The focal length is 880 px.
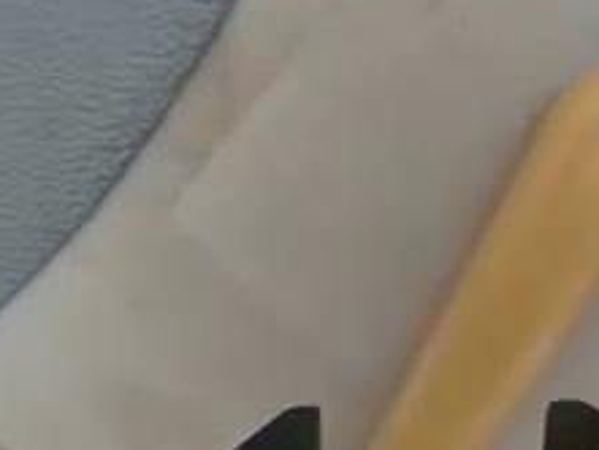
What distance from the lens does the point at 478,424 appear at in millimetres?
125

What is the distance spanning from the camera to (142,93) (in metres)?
0.13

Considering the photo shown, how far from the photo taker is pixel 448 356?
0.408 ft

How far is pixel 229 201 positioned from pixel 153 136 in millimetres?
14

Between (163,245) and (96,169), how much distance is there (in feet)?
0.05

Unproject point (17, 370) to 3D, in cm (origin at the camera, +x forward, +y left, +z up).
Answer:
(13.8, 4.4, -2.3)

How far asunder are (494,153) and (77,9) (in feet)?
0.21

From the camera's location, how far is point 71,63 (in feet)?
0.42

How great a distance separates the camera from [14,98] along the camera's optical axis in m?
0.13

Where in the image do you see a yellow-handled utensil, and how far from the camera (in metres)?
(500, 337), 0.123 metres

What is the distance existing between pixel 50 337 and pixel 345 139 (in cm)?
5.5

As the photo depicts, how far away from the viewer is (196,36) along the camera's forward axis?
12.8cm

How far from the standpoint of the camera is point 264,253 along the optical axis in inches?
5.21

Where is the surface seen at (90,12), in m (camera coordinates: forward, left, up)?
(0.128, 0.029, 0.030)

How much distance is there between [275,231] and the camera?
13.2cm
